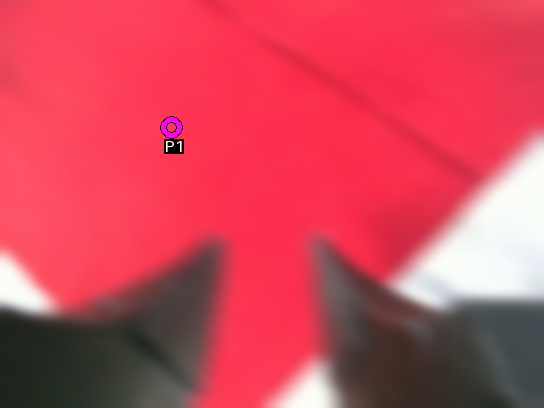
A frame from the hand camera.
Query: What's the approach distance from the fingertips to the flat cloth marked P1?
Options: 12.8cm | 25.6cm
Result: 12.8cm
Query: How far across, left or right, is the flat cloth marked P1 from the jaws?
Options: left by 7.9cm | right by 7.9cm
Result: left by 7.9cm
